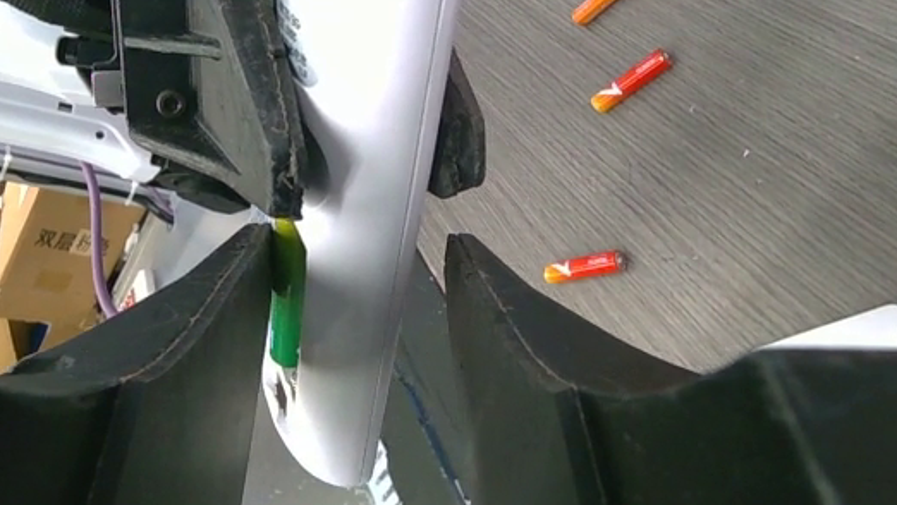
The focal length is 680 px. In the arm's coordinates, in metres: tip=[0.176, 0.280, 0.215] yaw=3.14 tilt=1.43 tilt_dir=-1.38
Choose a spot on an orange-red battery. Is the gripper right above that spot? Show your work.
Orange-red battery: pixel (602, 263)
Going straight down, the gripper lands at: (780, 343)
Error right in the picture ≈ -0.066 m
Error up in the picture ≈ 0.047 m
Picture right, in the arm's axes = (cos(yaw), sin(yaw)) = (cos(3.14), sin(3.14)) = (-1.000, 0.002)
Picture up, in the arm's axes = (-sin(yaw), cos(yaw)) = (-0.002, -1.000)
Move = error right × picture right + error up × picture up = -0.066 × (-1.000, 0.002) + 0.047 × (-0.002, -1.000) = (0.066, -0.047) m
Target = tip + move = (0.176, 0.280) + (0.066, -0.047) = (0.242, 0.233) m
Distance to move = √(0.066² + (-0.047)²) = 0.081 m
Lined up (within 0.02 m)? 0.081 ≥ 0.02, so no
